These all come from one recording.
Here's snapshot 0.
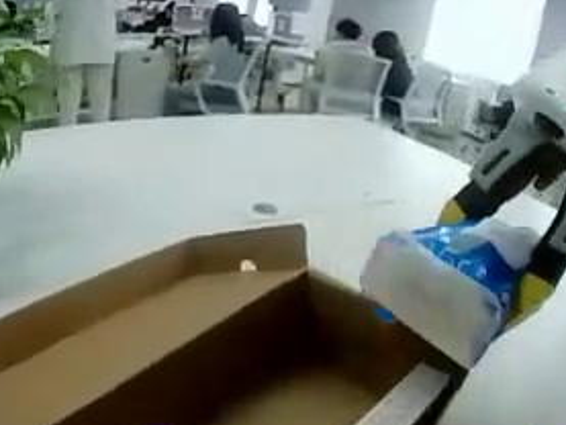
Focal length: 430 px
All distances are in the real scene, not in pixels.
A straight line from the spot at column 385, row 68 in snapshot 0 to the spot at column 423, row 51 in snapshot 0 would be 3.31m long.
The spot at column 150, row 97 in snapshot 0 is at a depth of 3.10m.
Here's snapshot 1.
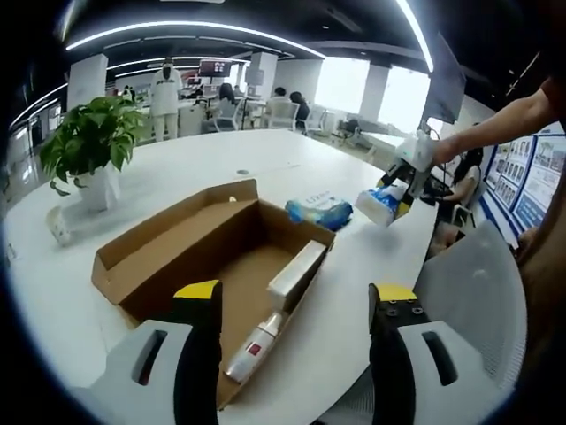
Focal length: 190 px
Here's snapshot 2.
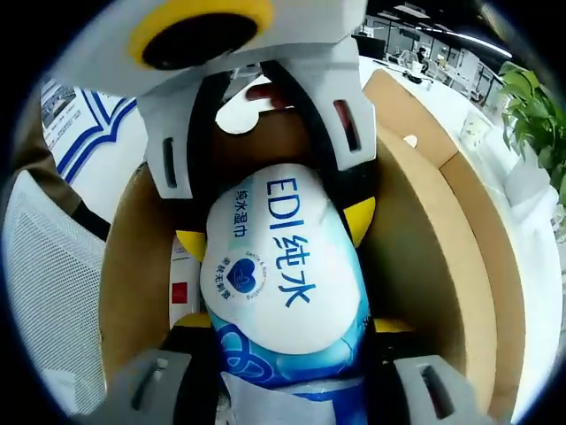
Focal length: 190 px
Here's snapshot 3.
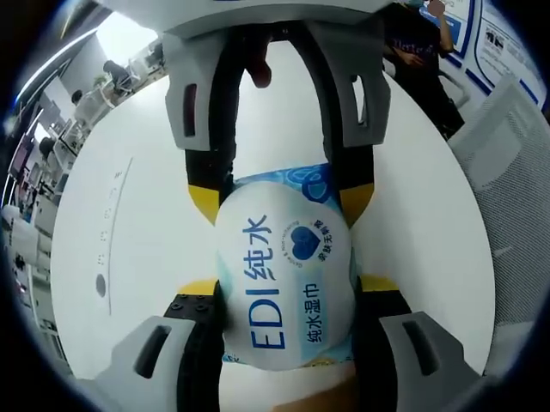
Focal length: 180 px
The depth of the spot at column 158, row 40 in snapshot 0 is 3.36m.
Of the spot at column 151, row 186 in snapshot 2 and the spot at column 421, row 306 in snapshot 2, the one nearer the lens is the spot at column 421, row 306 in snapshot 2.
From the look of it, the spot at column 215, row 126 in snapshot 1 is 2.61m from the camera.
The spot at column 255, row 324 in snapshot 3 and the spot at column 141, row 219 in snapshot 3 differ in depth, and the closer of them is the spot at column 255, row 324 in snapshot 3.
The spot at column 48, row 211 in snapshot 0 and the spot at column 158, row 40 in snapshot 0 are 3.22m apart.
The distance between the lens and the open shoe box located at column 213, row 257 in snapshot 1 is 0.27m.
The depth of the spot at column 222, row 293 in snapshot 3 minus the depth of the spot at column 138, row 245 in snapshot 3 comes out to -0.09m.
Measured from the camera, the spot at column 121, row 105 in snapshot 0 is 3.01m away.
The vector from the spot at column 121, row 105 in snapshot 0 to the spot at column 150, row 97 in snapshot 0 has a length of 0.23m.
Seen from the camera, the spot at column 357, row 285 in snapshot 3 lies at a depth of 0.09m.
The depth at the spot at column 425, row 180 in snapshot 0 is 0.91m.
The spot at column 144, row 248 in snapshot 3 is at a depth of 0.17m.
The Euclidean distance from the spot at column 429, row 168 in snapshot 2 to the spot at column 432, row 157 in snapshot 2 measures 0.05m.
